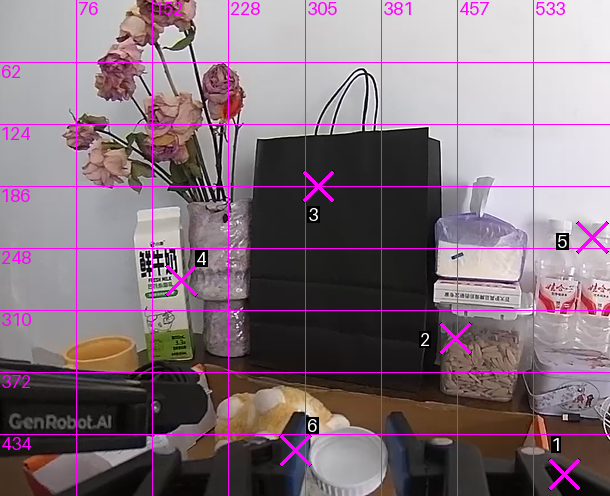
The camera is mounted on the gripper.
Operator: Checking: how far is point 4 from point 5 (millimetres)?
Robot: 586 mm
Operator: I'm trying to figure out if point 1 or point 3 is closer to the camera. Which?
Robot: Point 1
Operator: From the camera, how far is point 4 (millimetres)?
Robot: 619 mm
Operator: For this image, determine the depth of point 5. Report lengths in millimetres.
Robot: 470 mm
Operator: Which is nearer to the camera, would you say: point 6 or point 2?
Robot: Point 6
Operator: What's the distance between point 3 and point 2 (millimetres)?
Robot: 260 mm
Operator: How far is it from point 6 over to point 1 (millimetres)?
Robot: 65 mm
